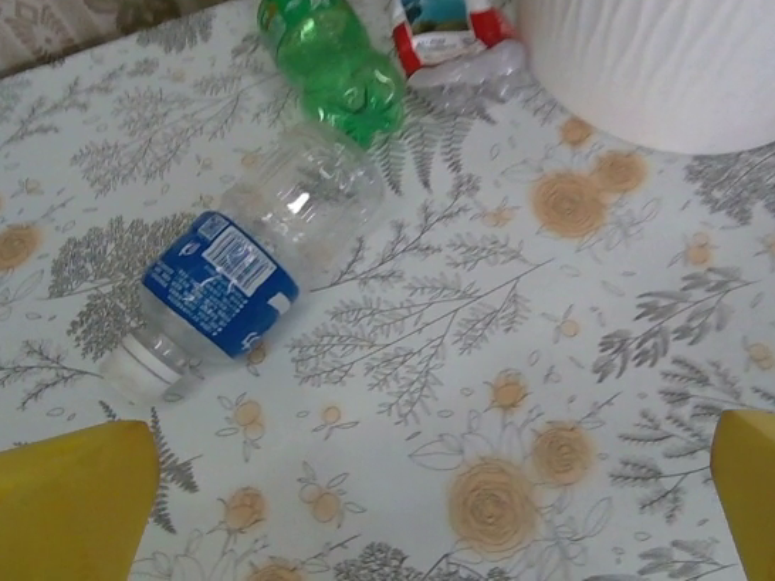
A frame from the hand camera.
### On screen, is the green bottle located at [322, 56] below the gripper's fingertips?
nope

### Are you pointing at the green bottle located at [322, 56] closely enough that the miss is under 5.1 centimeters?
nope

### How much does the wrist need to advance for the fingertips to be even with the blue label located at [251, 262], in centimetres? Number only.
15.5

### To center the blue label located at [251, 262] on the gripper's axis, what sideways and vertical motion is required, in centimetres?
7.9 left / 4.8 down

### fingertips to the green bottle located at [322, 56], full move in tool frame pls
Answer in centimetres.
5.8 left / 2.9 up / 26.3 forward

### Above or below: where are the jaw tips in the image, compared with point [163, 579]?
above

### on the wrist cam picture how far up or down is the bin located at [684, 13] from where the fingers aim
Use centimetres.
5.6 up

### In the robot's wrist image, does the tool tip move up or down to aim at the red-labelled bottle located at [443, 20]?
up

